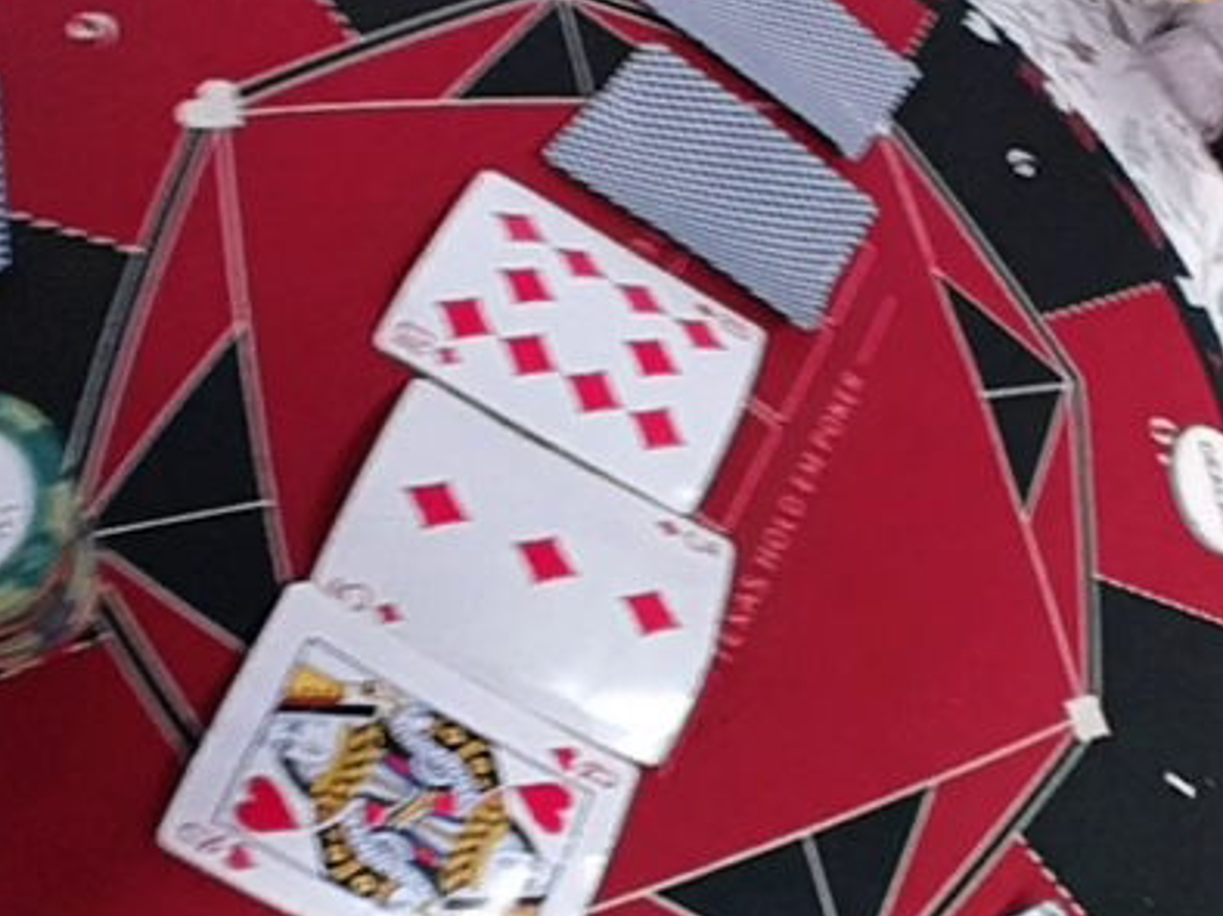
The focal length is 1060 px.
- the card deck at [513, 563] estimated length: 0.085 metres
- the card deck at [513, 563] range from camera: 0.219 metres
